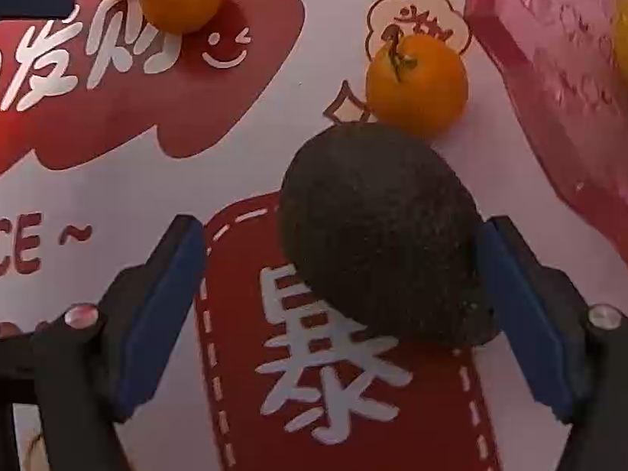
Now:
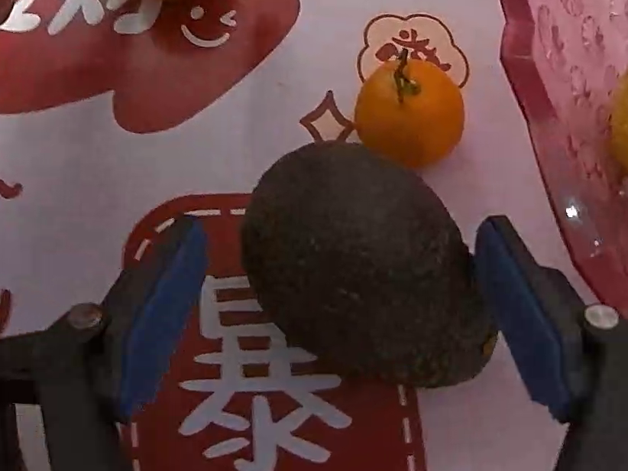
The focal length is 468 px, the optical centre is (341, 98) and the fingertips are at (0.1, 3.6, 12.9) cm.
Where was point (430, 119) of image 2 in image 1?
[431, 89]
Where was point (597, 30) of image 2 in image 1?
out of view
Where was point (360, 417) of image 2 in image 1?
[419, 373]
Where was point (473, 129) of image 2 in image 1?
[481, 89]
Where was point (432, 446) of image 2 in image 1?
[490, 391]
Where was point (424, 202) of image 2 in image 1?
[429, 171]
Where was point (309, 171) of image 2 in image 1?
[316, 161]
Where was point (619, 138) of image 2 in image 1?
[623, 64]
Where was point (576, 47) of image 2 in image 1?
out of view
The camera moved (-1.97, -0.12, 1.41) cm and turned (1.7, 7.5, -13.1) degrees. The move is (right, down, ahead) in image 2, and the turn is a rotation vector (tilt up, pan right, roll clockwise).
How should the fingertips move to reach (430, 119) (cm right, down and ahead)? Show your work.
In image 1: (431, 89)
Lens distortion: small
Corrected for the turn = (431, 89) rotated by (-1.7, -7.5, 13.1) degrees = (367, 116)
Shift in x = 367 − 430 = -63 px
Pixels from centre = 367 − 341 = 26 px
Depth = (focal length × move right − pixels from centre × move ahead) ÷ shift = (468 × (-1.97) − 26 × 1.41) ÷ (-63) = (-921.96 − 36.66) ÷ (-63) = -958.62 ÷ (-63) = 15.2 cm
Right of the camera = (x − centre x) × depth ÷ focal length = (430 − 341) × 15.2 ÷ 468 = 2.9 cm
Down from the camera = (y − centre y) × depth ÷ focal length = (119 − 98) × 15.2 ÷ 468 = 0.7 cm
From the fingertips = (right, down, depth) − fingertips = (2.9, 0.7, 15.2) − (0.1, 3.6, 12.9) = (2.8, -2.9, 2.3) cm
Between the fingers? no
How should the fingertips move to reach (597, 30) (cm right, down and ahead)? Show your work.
In image 1: out of view, so can't triangulate
Estimated depth ≈ 19.0 cm
Right of the camera ≈ 11.8 cm
Down from the camera ≈ -3.1 cm
From the fingertips = (right, down, depth) − fingertips = (11.8, -3.1, 19.0) − (0.1, 3.6, 12.9) = (11.7, -6.7, 6.1) cm
Between the fingers? no
